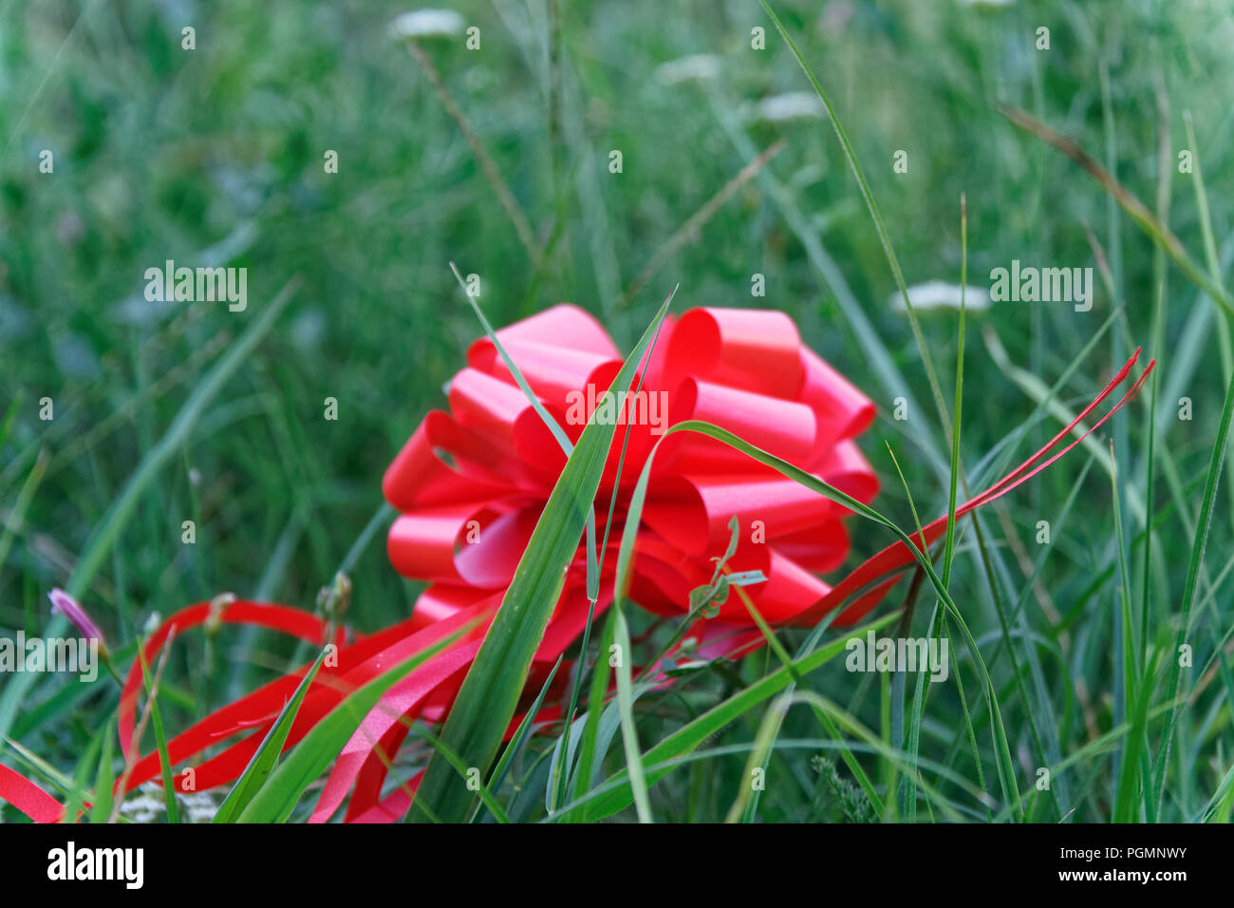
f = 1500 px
In this image, the depth of the surface at x=210, y=275 is roughly 100.1 cm.
In terms of distance to the camera, between the small white flower at pixel x=941, y=296 and the surface at x=666, y=291 the larger belongs to the surface at x=666, y=291.
From the lens, the surface at x=724, y=364 is about 70.6 cm away.
The estimated depth of the surface at x=395, y=310 from the camera is 107.8 cm.
